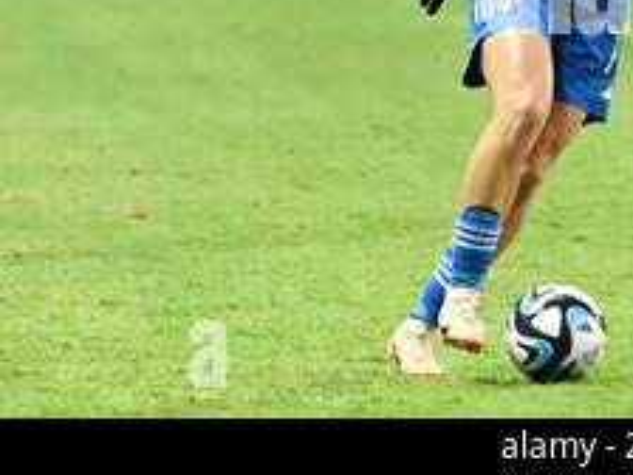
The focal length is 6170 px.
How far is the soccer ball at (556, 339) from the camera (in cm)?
1620.3
